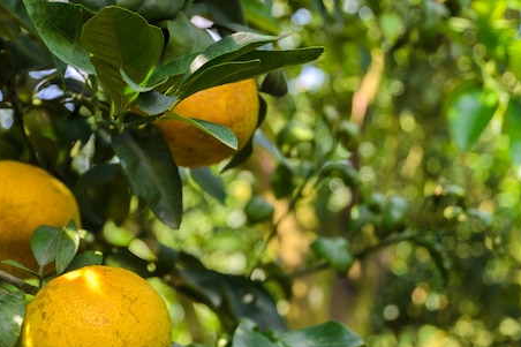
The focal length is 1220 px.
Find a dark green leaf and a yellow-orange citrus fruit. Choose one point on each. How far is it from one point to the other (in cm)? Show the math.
Dark green leaf: pixel (248, 67), depth ≈ 50.5 cm
Yellow-orange citrus fruit: pixel (92, 341), depth ≈ 52.4 cm
Difference in the image plane ≈ 13.3 cm
Depth difference = 52.4 − 50.5 = 1.9 cm
Straight-line distance = √(difference in the image plane² + depth difference²) = √(13.3² + 1.9²) = 13.4 cm
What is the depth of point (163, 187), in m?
0.606
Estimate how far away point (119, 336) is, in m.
0.526
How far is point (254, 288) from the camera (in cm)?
79.0
